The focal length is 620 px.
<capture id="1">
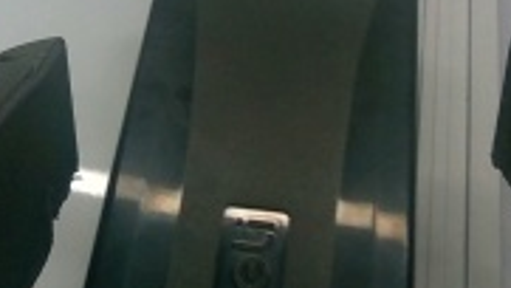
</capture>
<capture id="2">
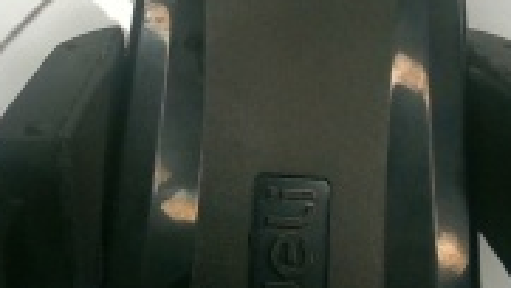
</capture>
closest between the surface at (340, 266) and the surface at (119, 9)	the surface at (340, 266)
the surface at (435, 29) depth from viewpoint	87 millimeters
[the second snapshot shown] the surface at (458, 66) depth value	86 millimeters
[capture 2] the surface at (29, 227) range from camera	70 millimeters
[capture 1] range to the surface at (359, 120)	109 millimeters
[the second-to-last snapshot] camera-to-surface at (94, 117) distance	147 millimeters
